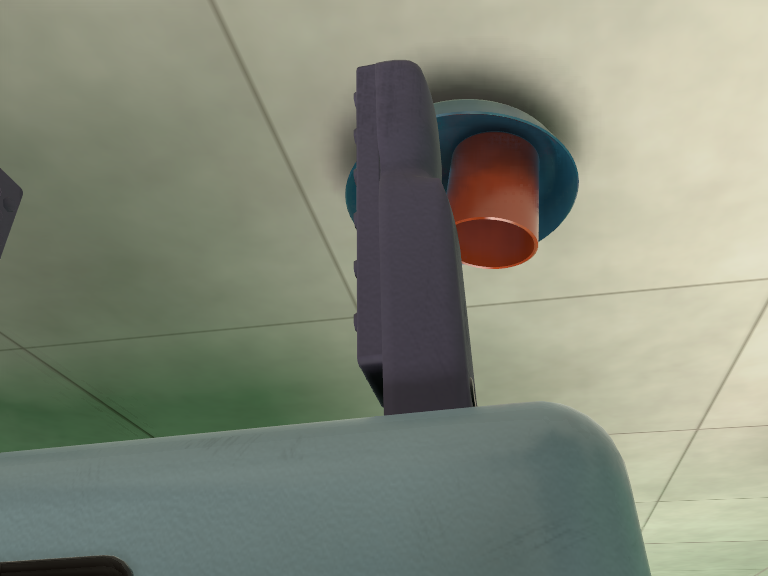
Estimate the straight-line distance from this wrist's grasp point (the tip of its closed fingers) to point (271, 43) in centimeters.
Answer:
41.4

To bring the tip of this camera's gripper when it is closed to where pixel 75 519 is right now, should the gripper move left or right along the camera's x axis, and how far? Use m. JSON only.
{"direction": "left", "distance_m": 0.025}

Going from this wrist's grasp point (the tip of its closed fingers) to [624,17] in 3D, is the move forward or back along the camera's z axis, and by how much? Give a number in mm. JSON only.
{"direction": "forward", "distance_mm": 353}

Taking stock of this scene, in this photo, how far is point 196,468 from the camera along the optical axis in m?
0.06

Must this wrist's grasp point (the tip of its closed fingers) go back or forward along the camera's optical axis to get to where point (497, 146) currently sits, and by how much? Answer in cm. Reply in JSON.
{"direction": "forward", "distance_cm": 41.2}

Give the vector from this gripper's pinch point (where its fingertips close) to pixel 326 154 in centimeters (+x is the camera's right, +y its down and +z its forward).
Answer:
(-4.9, -8.9, 47.5)

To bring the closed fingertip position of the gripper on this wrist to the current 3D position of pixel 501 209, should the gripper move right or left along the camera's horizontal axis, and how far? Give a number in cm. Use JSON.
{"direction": "right", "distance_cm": 9.4}

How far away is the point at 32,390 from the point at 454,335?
1.15m

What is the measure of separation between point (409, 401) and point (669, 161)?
591 millimetres

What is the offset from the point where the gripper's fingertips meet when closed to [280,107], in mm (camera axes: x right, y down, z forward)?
(-83, -119, 429)

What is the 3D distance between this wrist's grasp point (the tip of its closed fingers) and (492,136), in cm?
43.8

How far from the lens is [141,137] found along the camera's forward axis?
22.61 inches

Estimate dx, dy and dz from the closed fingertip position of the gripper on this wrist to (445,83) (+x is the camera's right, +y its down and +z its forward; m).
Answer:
(0.053, -0.132, 0.405)

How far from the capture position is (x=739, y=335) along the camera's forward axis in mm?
863

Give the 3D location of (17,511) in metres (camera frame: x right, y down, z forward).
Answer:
(-0.035, 0.021, 0.062)

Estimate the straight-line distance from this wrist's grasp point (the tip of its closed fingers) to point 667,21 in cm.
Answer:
44.3

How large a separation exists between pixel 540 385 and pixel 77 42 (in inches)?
30.75

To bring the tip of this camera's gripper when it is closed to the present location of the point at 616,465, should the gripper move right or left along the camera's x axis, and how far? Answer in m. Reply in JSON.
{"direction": "right", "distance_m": 0.024}

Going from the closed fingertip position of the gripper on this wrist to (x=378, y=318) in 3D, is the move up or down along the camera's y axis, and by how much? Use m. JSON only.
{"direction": "down", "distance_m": 0.037}

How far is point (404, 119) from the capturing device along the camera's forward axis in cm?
9.8
